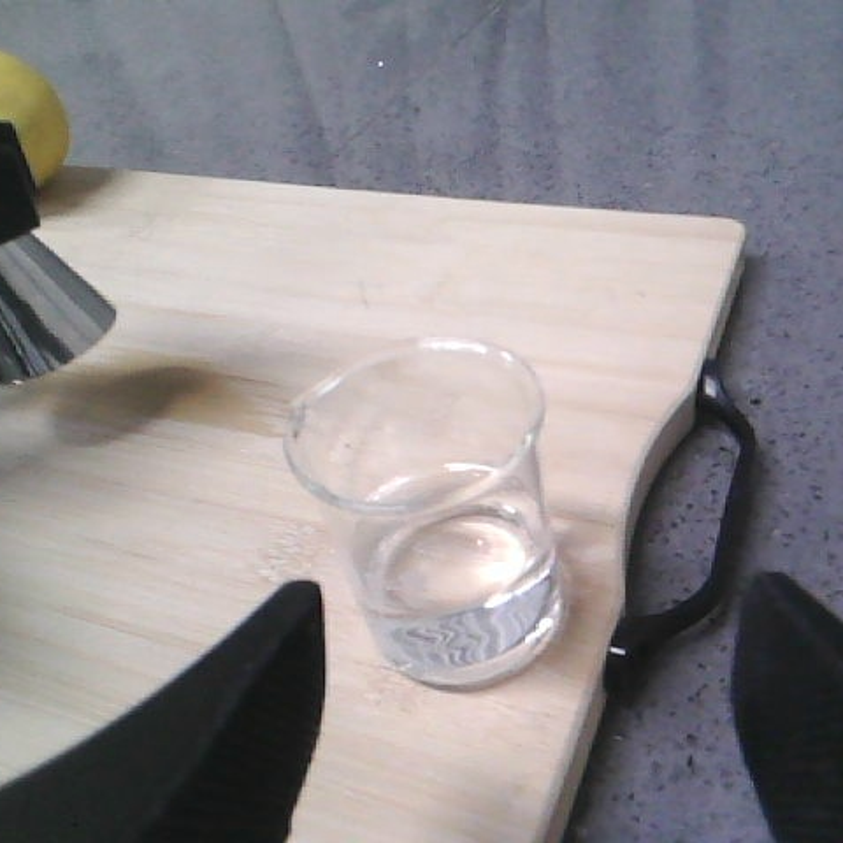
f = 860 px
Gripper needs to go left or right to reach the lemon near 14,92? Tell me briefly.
My answer: left.
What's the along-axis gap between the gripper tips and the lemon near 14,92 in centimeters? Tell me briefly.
28.2 centimeters forward.
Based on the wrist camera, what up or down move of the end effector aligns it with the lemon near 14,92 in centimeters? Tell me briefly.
Just 6.5 centimeters up.
